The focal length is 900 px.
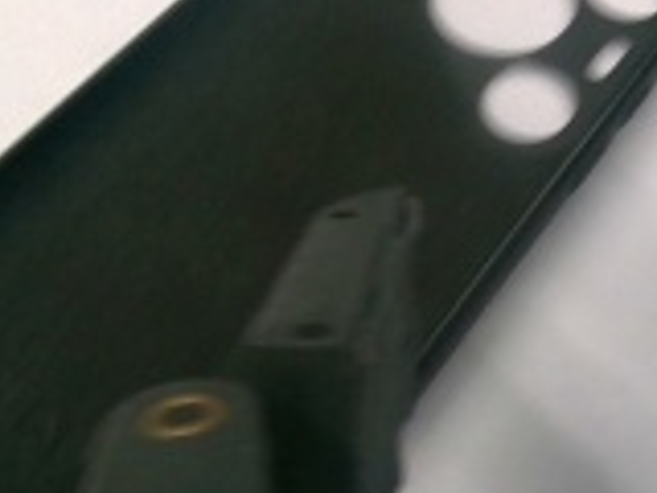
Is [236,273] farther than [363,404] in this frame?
Yes

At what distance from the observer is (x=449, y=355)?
14.4 cm

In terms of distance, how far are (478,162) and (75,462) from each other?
7.9cm

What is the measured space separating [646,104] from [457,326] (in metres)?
0.06

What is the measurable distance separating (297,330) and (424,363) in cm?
7.1

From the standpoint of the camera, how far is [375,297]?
0.264ft

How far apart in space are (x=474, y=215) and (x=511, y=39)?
42 millimetres

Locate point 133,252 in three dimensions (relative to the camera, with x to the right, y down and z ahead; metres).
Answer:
(-0.031, 0.001, 0.157)

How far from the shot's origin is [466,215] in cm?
15.2

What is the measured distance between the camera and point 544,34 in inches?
6.73

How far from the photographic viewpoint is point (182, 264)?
0.508 ft

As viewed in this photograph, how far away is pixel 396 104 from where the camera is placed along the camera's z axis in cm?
16.4

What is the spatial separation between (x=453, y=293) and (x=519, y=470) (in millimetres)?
30

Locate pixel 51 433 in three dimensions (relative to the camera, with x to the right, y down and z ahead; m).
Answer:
(-0.040, 0.027, 0.144)

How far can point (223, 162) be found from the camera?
0.16m

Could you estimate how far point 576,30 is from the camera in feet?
0.56

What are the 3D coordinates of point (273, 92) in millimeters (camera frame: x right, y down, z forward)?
(-9, -28, 168)

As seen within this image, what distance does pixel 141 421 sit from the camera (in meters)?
0.07
